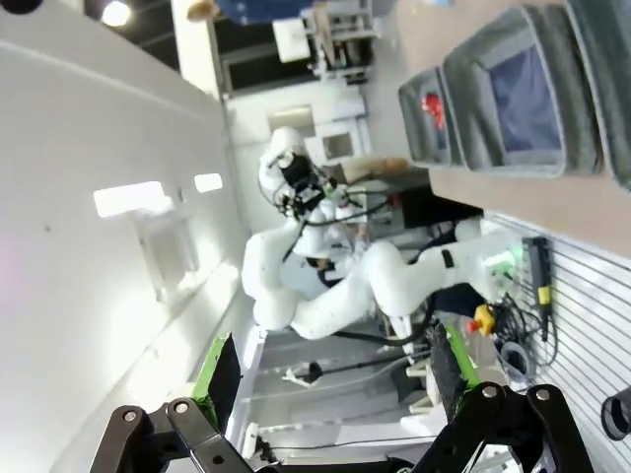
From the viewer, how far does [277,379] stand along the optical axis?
176.65 inches

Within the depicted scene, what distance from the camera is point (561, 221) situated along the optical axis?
459 millimetres

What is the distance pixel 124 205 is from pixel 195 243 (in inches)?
56.81

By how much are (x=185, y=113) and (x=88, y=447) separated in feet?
13.288

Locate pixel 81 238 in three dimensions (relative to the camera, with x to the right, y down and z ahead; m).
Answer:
(-1.459, -0.040, 1.945)

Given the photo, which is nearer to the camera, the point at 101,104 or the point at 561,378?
the point at 561,378

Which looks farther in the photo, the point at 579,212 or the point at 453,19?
the point at 453,19

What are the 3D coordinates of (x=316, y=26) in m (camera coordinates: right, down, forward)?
(0.035, -2.664, 3.843)

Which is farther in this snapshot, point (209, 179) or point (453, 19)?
point (209, 179)

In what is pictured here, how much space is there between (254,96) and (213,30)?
1708 mm

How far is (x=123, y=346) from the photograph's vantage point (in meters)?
2.164

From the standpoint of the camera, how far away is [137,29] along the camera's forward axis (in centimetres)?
471.1

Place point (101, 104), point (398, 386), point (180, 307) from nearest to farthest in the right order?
point (101, 104) < point (180, 307) < point (398, 386)

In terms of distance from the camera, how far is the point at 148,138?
317.6 cm

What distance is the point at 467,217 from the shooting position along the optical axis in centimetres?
211.3

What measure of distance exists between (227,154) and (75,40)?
167.94 inches

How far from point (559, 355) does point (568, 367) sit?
0.044 metres

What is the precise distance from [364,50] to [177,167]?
3.586 m

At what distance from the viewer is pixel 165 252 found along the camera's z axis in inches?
124.03

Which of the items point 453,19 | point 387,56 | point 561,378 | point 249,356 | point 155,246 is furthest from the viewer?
point 249,356

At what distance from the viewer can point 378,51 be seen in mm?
4652

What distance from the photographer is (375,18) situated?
4158 millimetres

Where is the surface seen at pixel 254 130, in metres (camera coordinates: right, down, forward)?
(-1.108, -2.146, 6.489)
